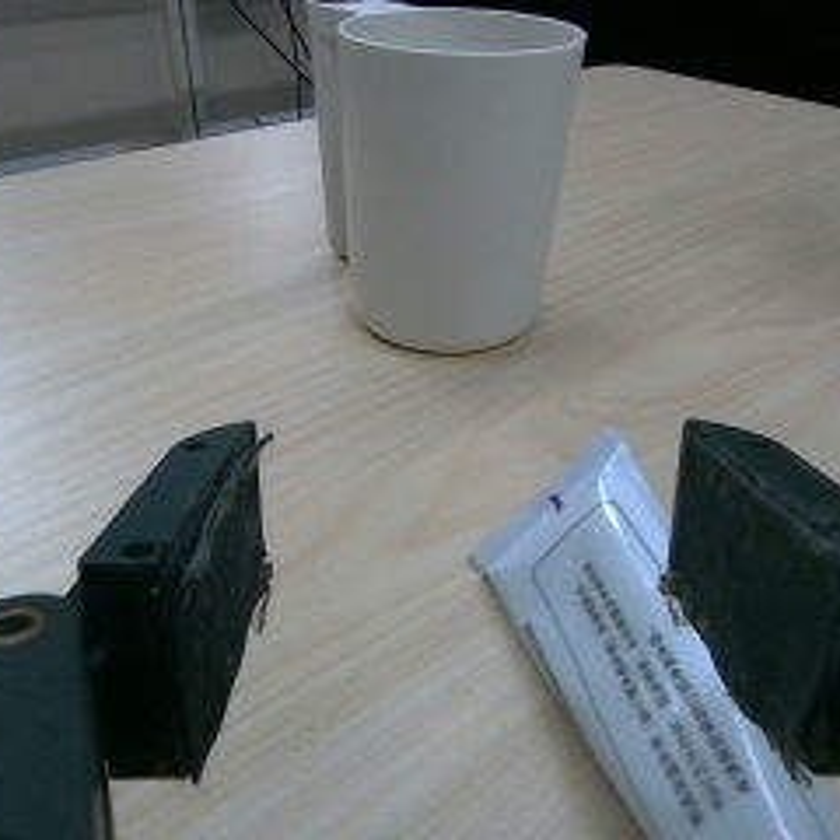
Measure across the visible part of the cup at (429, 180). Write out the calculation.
True size ≈ 6.4 cm
Edge pixels: (348, 180), (558, 180)
Size in the image = 558 − 348 = 210 px
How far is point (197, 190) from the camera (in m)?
0.388
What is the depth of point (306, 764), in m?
0.137
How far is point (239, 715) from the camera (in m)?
0.145
